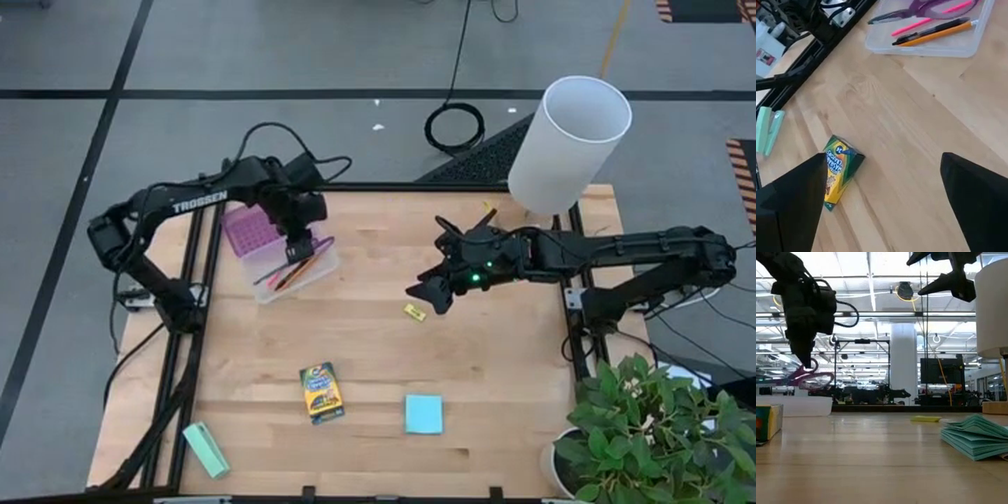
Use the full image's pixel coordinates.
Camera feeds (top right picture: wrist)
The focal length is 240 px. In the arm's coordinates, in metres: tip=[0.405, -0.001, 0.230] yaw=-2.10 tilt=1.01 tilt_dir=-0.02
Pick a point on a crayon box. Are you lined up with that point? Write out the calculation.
Crayon box: pixel (837, 170)
Spot straight below the gripper: (993, 209)
Error right in the image ≈ -0.218 m
Error up in the image ≈ 0.074 m
Image right, in the arm's axes = (cos(yaw), sin(yaw)) = (cos(-2.10), sin(-2.10)) = (-0.505, -0.863)
Image up, in the arm's axes = (-sin(yaw), cos(yaw)) = (0.863, -0.505)
Move = error right × image right + error up × image up = -0.218 × (-0.505, -0.863) + 0.074 × (0.863, -0.505) = (0.174, 0.151) m
Goal = tip + move = (0.405, -0.001) + (0.174, 0.151) = (0.579, 0.150) m
Distance to move = √(0.174² + 0.151²) = 0.230 m
Lined up (within 0.02 m)? 0.230 ≥ 0.02, so no
